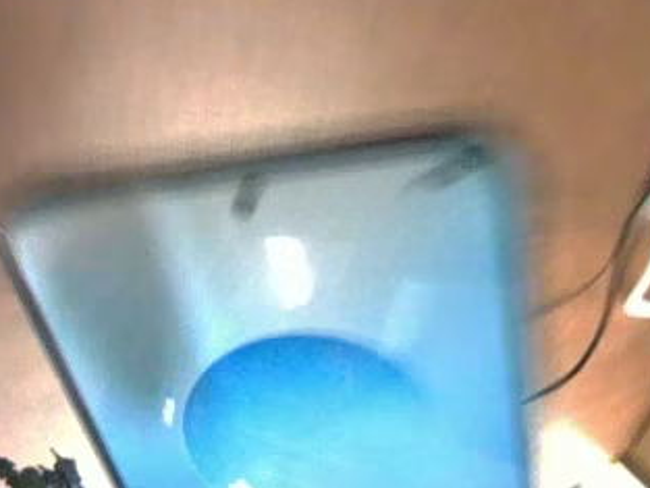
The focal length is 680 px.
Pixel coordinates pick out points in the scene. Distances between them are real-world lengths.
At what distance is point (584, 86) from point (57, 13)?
26.0cm

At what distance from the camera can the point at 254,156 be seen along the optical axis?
0.252 m

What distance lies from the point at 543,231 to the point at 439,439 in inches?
12.65

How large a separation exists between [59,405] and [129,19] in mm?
141

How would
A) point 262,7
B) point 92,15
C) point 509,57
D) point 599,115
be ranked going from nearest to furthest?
point 92,15
point 262,7
point 509,57
point 599,115

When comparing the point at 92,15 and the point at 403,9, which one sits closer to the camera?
the point at 92,15

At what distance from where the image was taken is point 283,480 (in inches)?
4.32

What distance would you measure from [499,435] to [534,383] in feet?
1.475

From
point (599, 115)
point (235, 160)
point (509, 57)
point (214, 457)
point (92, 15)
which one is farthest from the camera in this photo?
point (599, 115)

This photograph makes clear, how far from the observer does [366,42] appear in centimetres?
25.3

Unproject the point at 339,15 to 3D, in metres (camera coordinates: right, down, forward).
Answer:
(0.006, -0.079, 0.241)

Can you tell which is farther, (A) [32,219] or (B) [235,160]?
(B) [235,160]

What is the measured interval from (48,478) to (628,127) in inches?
15.24

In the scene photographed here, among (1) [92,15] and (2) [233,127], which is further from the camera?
(2) [233,127]

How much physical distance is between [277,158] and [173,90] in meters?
0.050

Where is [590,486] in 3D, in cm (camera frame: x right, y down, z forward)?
(35.5, 32.5, 84.9)

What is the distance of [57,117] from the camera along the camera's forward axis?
0.206 metres

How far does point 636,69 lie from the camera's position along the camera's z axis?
369 millimetres

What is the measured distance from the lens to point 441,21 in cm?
26.8

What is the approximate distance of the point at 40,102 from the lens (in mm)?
201

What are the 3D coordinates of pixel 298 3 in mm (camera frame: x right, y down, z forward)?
(-8, -79, 229)

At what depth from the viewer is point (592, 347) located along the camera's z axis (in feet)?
1.847

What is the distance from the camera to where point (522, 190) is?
36.5 cm
